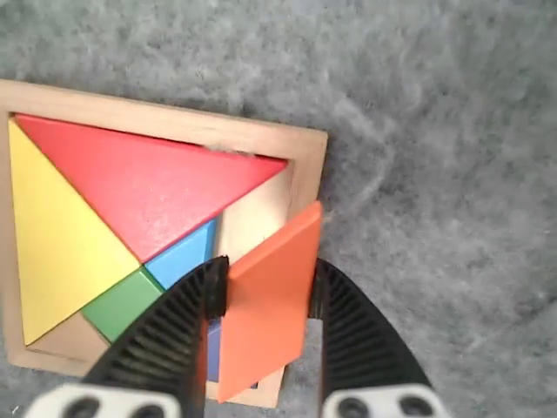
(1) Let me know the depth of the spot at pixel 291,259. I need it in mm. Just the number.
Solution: 119
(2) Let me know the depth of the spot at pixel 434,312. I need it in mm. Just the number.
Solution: 168
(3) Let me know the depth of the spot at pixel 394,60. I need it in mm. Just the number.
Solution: 138
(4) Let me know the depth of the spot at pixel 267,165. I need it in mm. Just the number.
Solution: 144
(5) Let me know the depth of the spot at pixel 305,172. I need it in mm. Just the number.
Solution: 146
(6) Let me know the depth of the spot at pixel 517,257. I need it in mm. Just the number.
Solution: 158
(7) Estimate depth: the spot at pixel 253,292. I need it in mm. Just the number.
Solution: 124
